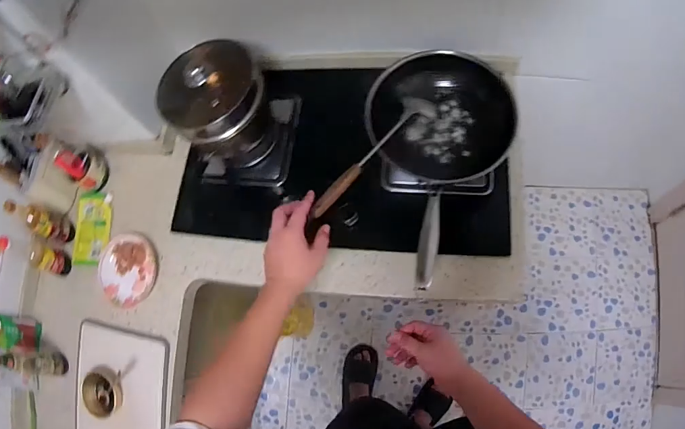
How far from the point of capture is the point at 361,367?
4.912 ft

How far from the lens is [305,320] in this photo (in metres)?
1.58

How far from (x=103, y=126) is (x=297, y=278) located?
0.73 meters

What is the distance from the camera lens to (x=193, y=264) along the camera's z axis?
912 millimetres

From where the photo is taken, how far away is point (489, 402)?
49.1cm

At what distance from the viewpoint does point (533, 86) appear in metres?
0.95

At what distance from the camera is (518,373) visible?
4.620ft

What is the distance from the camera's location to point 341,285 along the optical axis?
846 mm

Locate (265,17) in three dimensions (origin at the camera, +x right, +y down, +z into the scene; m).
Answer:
(-0.156, -0.387, 0.756)

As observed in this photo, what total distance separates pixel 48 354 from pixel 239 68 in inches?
34.46

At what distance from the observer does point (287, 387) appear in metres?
1.51

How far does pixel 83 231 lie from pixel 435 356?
0.95m

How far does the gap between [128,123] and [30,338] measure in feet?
2.12

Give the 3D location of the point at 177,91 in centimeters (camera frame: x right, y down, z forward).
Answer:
(-33.0, -23.8, 75.6)

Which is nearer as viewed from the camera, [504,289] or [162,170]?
[504,289]

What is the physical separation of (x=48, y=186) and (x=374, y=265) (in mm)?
888

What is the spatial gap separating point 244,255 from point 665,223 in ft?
5.34

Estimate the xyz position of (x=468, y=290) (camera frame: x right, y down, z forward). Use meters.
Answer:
(0.258, 0.160, 0.830)

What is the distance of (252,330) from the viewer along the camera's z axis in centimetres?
49.6
